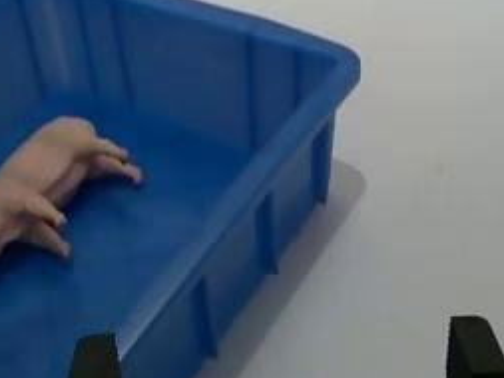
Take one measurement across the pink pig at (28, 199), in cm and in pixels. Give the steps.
Physical span ~ 4.7 cm
Edges: (3, 165), (68, 253)
Span in pixels = sqrt((68 - 3)**2 + (253 - 165)**2) = 109 px
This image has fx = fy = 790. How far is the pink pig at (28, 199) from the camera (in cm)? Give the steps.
Depth = focal length * physical span / span in pixels = 790 * 4.7 / 109 = 34.1 cm
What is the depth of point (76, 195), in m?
0.363
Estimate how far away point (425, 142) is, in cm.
39.5
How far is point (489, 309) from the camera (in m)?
0.316
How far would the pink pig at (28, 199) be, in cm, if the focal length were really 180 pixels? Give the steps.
Depth = focal length * physical span / span in pixels = 180 * 4.7 / 109 = 7.8 cm
